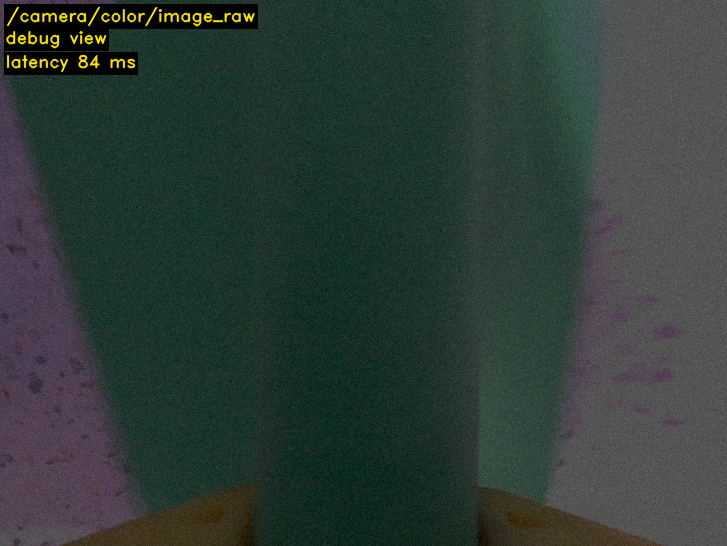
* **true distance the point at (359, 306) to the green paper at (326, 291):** 0.4 centimetres
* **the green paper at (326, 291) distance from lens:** 7.0 centimetres
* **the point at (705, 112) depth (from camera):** 13.7 centimetres
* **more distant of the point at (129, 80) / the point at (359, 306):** the point at (129, 80)
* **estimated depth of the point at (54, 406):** 12.8 centimetres
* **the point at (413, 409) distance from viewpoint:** 7.0 centimetres
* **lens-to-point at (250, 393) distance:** 13.0 centimetres
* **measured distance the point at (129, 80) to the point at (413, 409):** 10.2 centimetres
